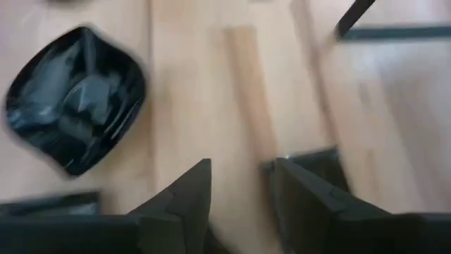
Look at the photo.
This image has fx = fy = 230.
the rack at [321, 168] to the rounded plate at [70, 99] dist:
17.8 cm
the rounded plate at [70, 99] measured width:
8.1 cm
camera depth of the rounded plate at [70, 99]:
14.7 cm
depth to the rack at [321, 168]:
16.5 cm
